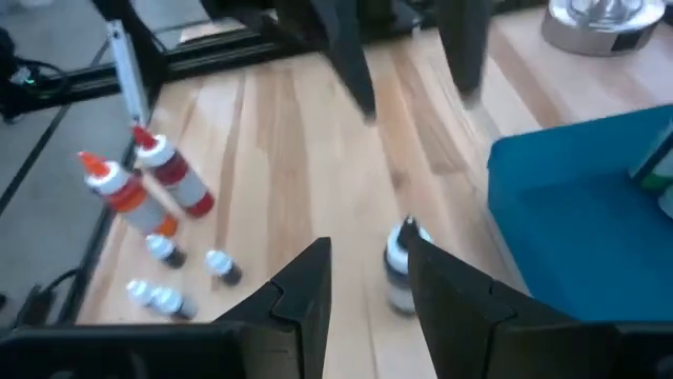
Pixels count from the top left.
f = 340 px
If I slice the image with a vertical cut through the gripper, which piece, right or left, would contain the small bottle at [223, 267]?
left

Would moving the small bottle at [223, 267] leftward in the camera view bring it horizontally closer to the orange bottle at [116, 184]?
yes

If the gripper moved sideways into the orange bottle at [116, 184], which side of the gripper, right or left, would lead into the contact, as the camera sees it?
left

